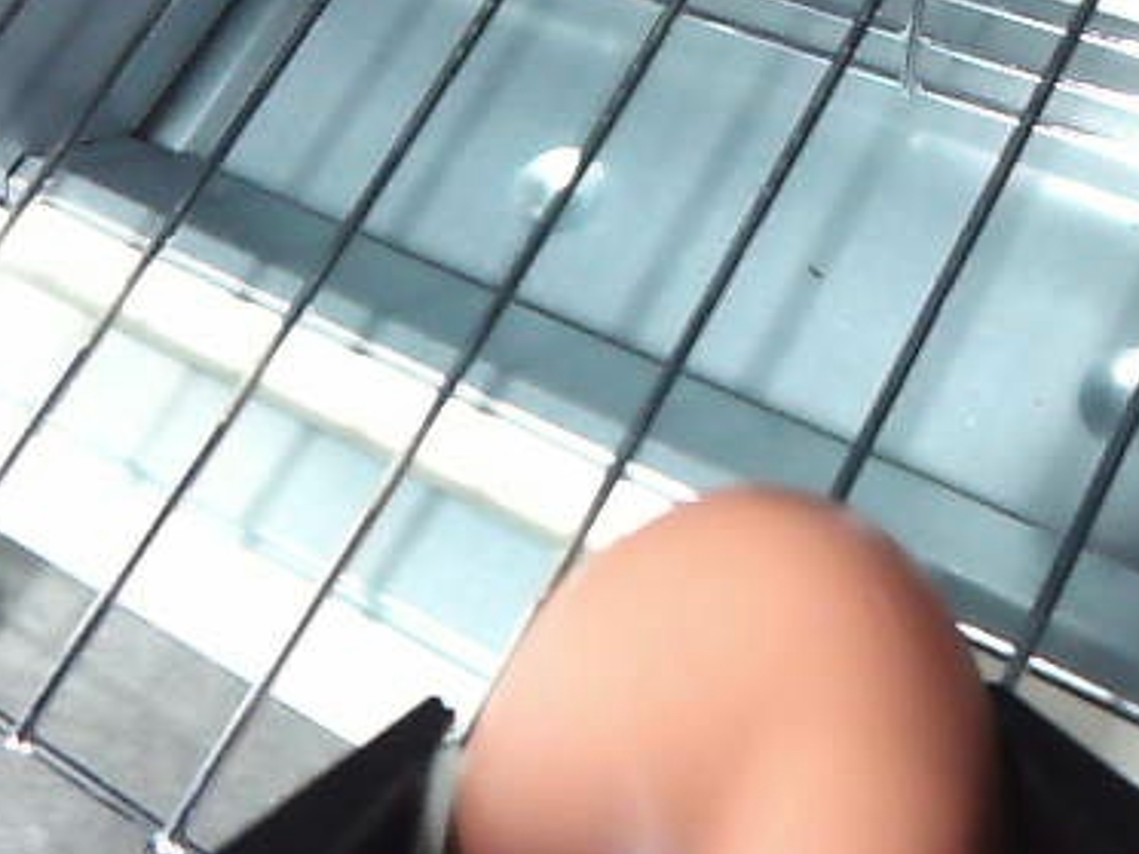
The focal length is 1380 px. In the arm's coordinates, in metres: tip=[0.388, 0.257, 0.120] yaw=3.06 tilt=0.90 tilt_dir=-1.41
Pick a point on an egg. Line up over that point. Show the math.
Egg: pixel (717, 852)
Where the gripper would land: (721, 734)
Error right in the picture ≈ 0.005 m
Error up in the picture ≈ -0.014 m
Picture right, in the arm's axes = (cos(yaw), sin(yaw)) = (cos(3.06), sin(3.06)) = (-0.997, 0.082)
Picture up, in the arm's axes = (-sin(yaw), cos(yaw)) = (-0.082, -0.997)
Move = error right × picture right + error up × picture up = 0.005 × (-0.997, 0.082) + (-0.014) × (-0.082, -0.997) = (-0.004, 0.014) m
New position = tip + move = (0.388, 0.257) + (-0.004, 0.014) = (0.384, 0.271) m
Distance to move = √((-0.004)² + 0.014²) = 0.015 m
Lined up before the move (within 0.02 m)? 0.015 < 0.02, so yes
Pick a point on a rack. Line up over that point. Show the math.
Rack: pixel (592, 154)
Where the gripper would land: (721, 734)
Error right in the picture ≈ -0.035 m
Error up in the picture ≈ 0.107 m
Picture right, in the arm's axes = (cos(yaw), sin(yaw)) = (cos(3.06), sin(3.06)) = (-0.997, 0.082)
Picture up, in the arm's axes = (-sin(yaw), cos(yaw)) = (-0.082, -0.997)
Move = error right × picture right + error up × picture up = -0.035 × (-0.997, 0.082) + 0.107 × (-0.082, -0.997) = (0.026, -0.110) m
New position = tip + move = (0.388, 0.257) + (0.026, -0.110) = (0.414, 0.147) m
Distance to move = √(0.026² + (-0.110)²) = 0.113 m
Lined up before the move (within 0.02 m)? 0.113 ≥ 0.02, so no
